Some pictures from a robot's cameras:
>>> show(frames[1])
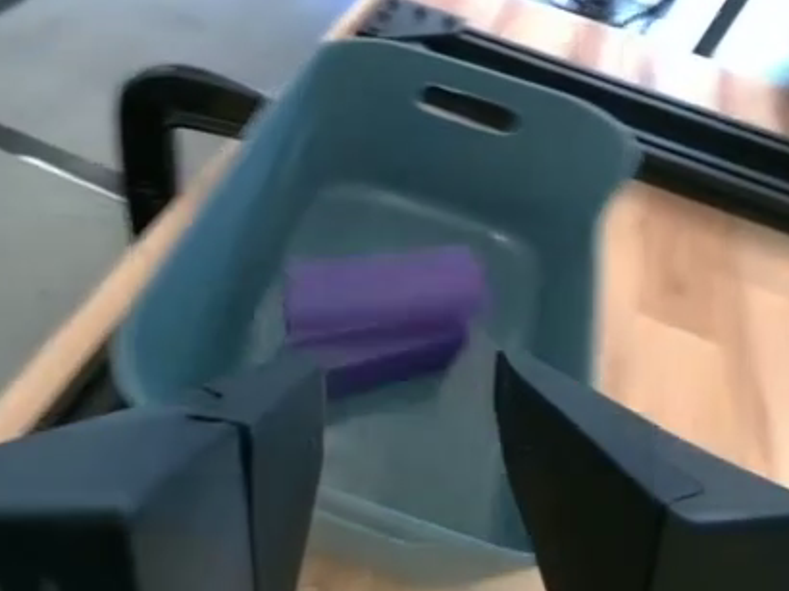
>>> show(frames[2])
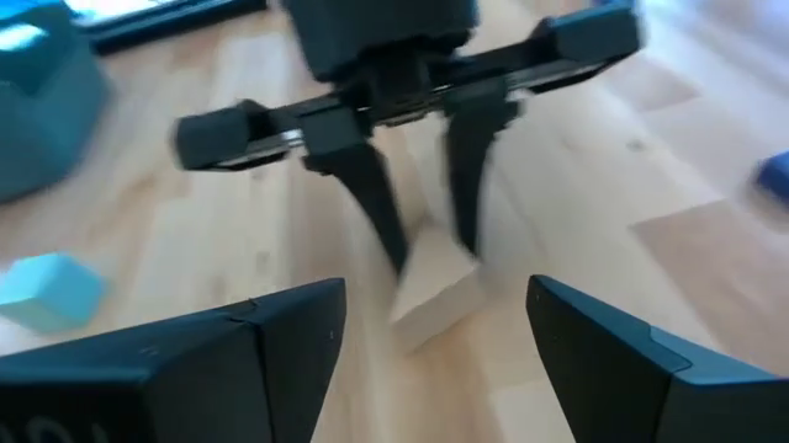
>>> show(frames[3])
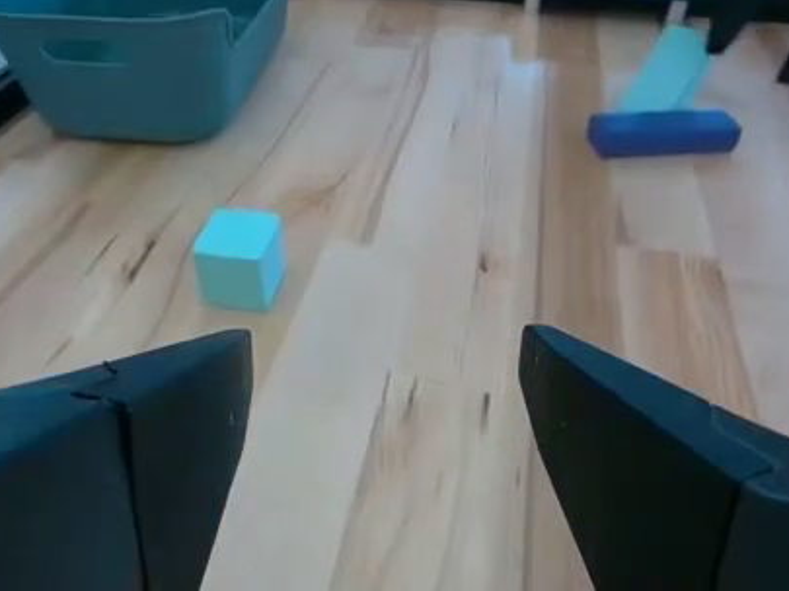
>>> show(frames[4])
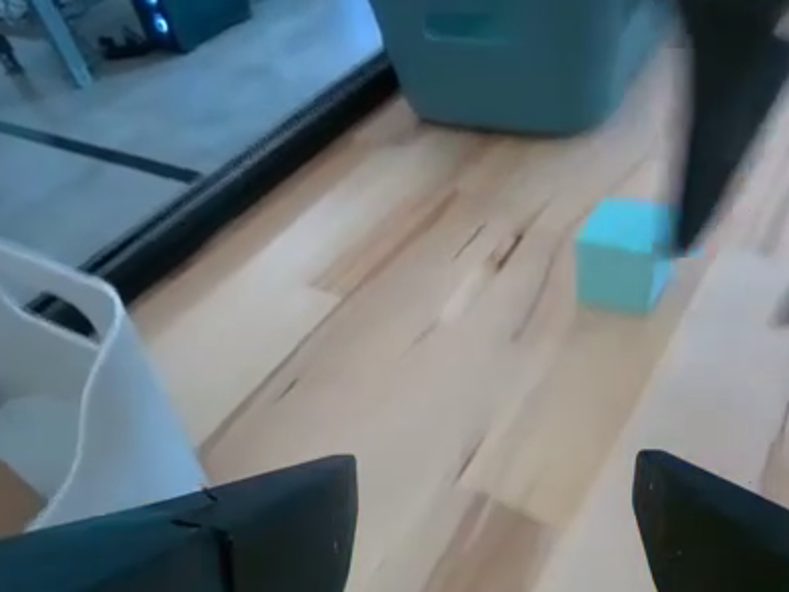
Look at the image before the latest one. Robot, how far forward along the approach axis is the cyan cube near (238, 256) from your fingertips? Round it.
about 5 inches
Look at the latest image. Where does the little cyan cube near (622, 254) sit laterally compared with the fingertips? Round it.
right: 2 inches
